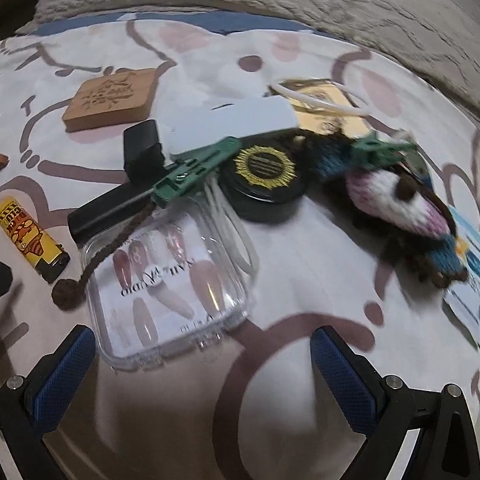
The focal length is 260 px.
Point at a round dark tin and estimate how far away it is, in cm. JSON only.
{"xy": [263, 184], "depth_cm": 11.9}
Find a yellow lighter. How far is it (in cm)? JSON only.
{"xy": [40, 250], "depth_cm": 12.6}
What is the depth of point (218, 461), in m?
0.090
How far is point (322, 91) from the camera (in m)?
0.140
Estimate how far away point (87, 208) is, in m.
0.135
